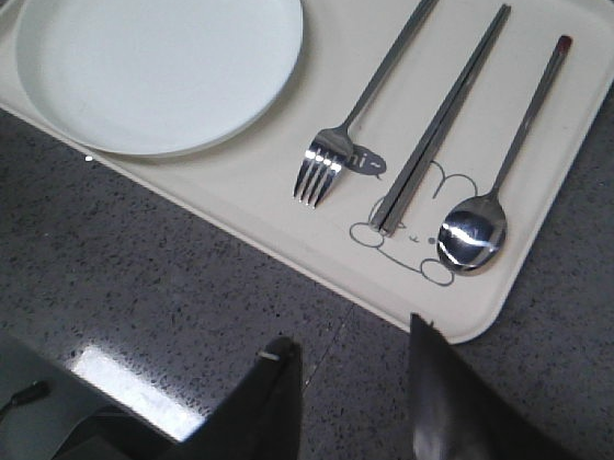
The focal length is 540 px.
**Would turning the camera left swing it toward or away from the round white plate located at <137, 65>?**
Toward

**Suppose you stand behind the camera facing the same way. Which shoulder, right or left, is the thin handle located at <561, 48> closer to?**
Right

